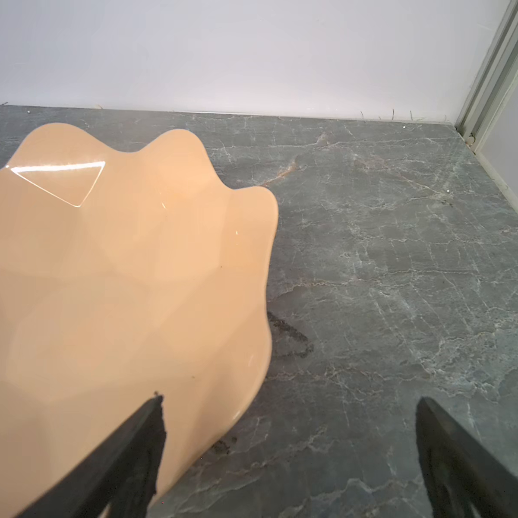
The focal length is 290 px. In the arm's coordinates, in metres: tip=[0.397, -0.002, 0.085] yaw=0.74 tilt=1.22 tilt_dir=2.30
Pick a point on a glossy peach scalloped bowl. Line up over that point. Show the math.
Glossy peach scalloped bowl: pixel (70, 277)
Going straight down, the gripper lands at: (282, 461)
Gap right in the image ≈ -0.146 m
Gap up in the image ≈ 0.098 m
Image right, in the arm's axes = (cos(yaw), sin(yaw)) = (cos(0.74), sin(0.74)) = (0.738, 0.674)
Image up, in the arm's axes = (-sin(yaw), cos(yaw)) = (-0.674, 0.738)
Move = gap right × image right + gap up × image up = -0.146 × (0.738, 0.674) + 0.098 × (-0.674, 0.738) = (-0.174, -0.026) m
Goal = tip + move = (0.397, -0.002) + (-0.174, -0.026) = (0.223, -0.028) m
Distance to move = √((-0.174)² + (-0.026)²) = 0.176 m
Already lined up (within 0.02 m)? 0.176 ≥ 0.02, so no
